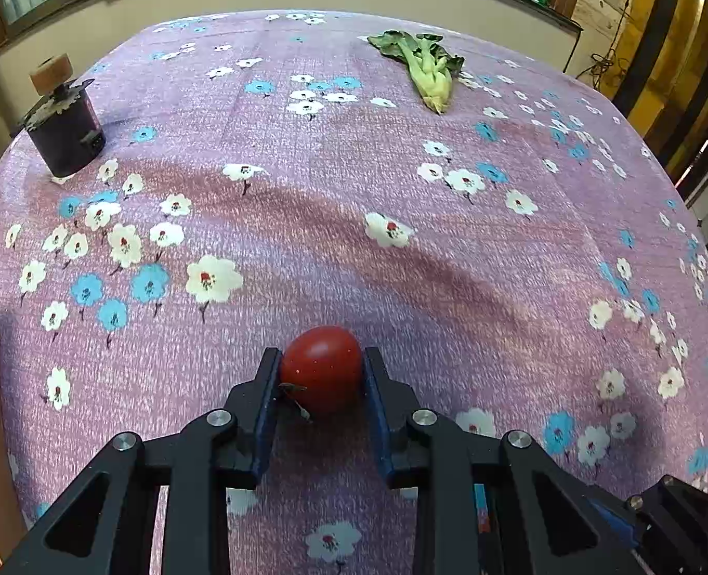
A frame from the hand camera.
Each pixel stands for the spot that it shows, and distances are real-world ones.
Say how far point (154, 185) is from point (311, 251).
About 11 cm
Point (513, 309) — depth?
About 14 cm
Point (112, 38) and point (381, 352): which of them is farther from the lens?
Point (112, 38)
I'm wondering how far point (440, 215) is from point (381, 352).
About 9 cm
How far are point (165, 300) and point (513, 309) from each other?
About 16 cm
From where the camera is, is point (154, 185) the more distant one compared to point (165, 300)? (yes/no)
Yes
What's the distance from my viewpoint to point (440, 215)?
About 17 cm
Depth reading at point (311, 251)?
About 15 cm
